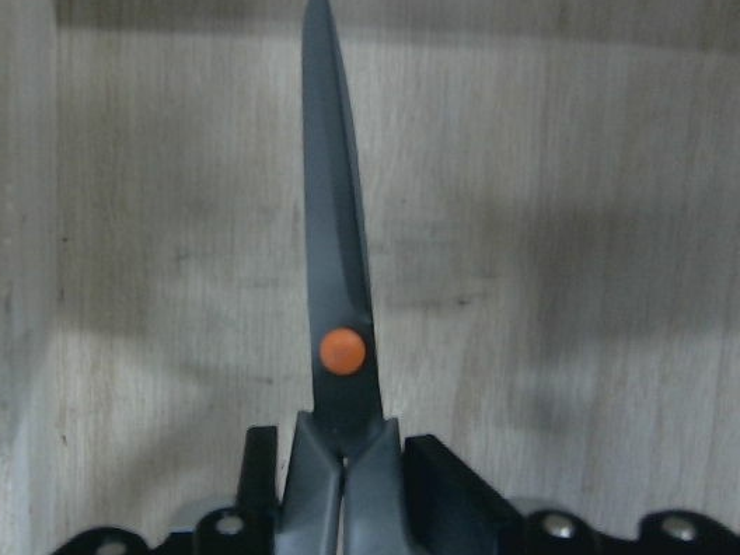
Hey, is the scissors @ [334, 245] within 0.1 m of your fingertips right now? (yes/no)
Yes
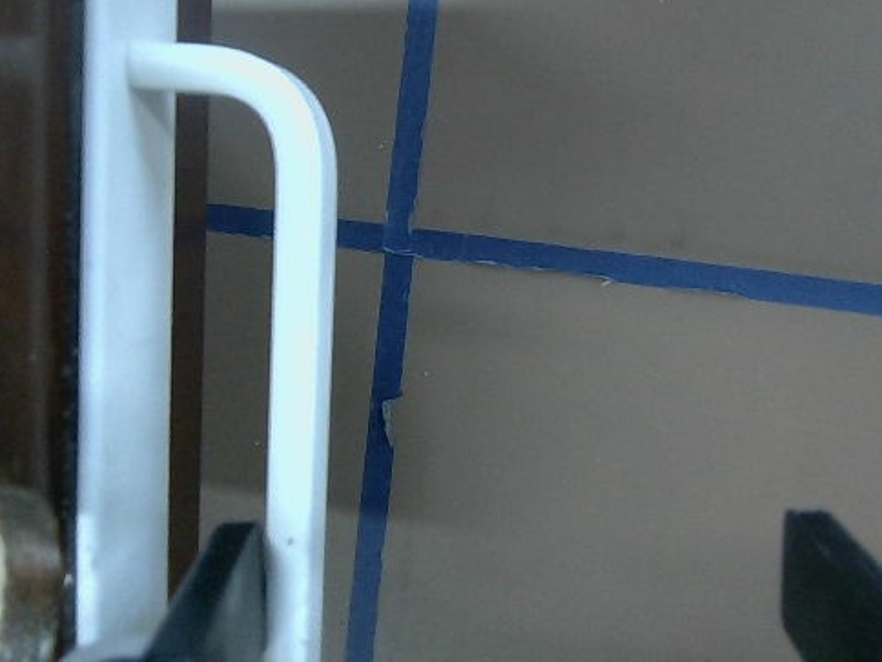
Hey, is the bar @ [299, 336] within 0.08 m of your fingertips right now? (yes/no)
Yes
